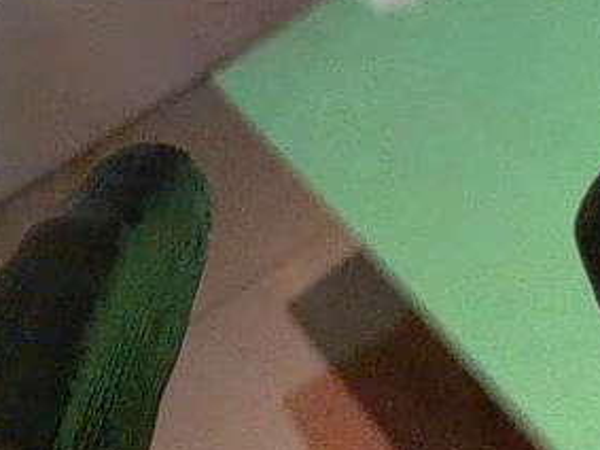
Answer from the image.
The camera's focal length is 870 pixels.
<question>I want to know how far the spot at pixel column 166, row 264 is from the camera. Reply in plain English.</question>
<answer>Roughly 87 mm.</answer>
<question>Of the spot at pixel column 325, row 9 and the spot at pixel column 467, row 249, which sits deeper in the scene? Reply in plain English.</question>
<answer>It would be the spot at pixel column 325, row 9.</answer>
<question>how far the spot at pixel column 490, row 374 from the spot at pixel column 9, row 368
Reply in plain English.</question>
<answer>Somewhere around 288 mm.</answer>
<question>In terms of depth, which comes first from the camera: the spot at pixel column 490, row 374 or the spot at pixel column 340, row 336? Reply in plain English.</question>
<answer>It's the spot at pixel column 490, row 374.</answer>
